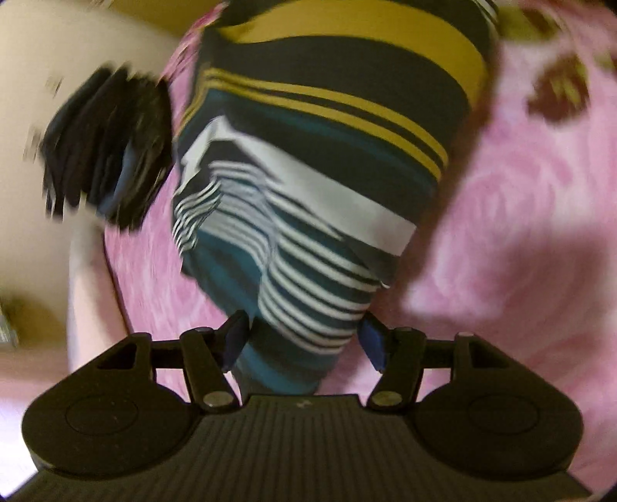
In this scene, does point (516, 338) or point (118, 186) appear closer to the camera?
point (516, 338)

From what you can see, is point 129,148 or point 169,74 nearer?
point 129,148

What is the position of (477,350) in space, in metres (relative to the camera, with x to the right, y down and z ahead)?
(0.057, 0.032, 0.078)

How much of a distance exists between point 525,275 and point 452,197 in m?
0.07

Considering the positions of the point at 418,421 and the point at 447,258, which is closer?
the point at 418,421

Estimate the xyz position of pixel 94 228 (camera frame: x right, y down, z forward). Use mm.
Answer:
(-744, -84, 824)

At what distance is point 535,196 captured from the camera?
4.84 inches

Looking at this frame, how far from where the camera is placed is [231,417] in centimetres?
5.7

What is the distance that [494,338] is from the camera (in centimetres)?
13.1

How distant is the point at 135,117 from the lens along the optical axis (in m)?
0.46

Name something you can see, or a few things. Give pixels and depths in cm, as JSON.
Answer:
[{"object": "pink bedcover", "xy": [520, 231], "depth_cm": 12.8}]

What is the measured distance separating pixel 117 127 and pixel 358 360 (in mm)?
547

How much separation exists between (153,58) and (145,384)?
5.605 feet

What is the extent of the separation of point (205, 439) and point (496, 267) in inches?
6.26

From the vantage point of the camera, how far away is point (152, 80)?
556 millimetres

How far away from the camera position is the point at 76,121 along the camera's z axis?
1.147ft

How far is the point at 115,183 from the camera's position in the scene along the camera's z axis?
442 mm

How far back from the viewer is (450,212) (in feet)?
0.52
